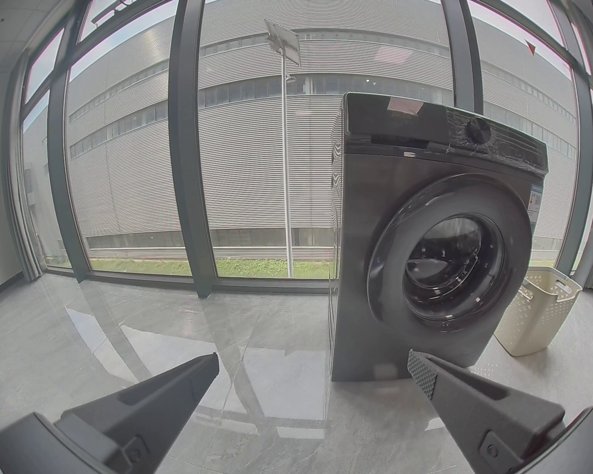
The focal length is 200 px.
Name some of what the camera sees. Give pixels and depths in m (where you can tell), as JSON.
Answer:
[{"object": "machine", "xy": [434, 251], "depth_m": 0.478}, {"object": "basket", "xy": [538, 309]}]

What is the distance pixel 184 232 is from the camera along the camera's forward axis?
1.012m

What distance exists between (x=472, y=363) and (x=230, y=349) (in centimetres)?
98.6

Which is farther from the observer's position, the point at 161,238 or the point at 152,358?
the point at 161,238

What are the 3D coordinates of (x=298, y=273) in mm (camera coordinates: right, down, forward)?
(10, 213, 1181)

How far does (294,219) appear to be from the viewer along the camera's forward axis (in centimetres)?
108.6

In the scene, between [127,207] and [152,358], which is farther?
[127,207]

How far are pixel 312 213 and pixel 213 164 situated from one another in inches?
23.88

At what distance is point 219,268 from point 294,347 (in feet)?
2.354

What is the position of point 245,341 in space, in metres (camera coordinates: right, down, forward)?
(-0.226, 0.451, 0.804)

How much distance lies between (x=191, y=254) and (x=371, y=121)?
3.466ft

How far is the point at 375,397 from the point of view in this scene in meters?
0.513

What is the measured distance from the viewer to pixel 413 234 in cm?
38.6

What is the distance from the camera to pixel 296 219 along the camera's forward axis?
1.085 metres

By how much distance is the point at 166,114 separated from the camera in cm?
96.7

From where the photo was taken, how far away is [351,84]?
2.768ft

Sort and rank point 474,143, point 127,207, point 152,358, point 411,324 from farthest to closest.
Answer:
point 127,207 → point 152,358 → point 411,324 → point 474,143

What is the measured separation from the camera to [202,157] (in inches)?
40.76
